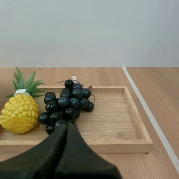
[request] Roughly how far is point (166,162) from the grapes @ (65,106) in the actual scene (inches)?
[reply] Close to 7.2 in.
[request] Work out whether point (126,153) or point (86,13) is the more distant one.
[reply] Farther: point (86,13)
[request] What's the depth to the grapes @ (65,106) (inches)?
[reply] Approximately 9.5 in.
